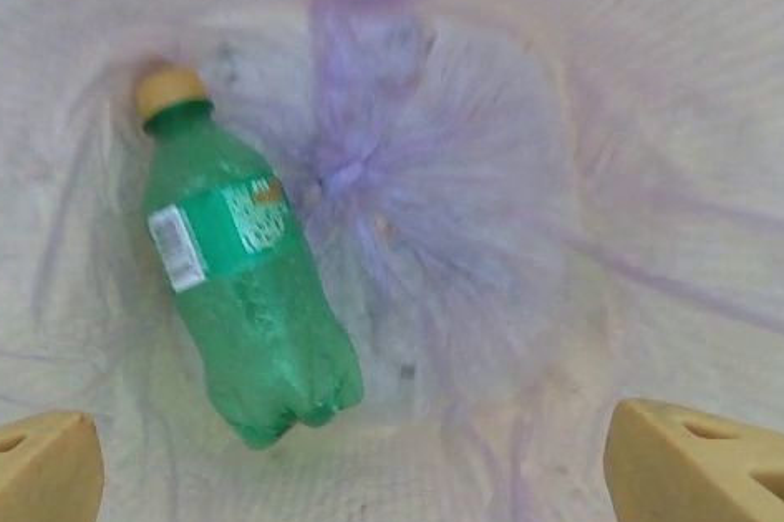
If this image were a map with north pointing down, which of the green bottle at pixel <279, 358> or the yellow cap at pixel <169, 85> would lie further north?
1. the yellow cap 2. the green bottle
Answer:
2
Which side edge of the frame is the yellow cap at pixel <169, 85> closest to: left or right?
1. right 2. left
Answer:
2
